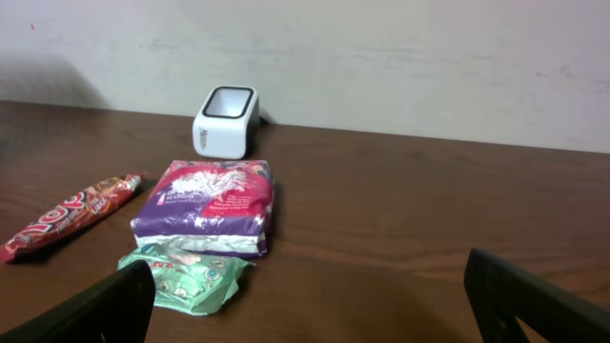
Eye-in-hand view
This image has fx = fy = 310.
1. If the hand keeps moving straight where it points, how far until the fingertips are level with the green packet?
12.2 cm
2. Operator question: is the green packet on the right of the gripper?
No
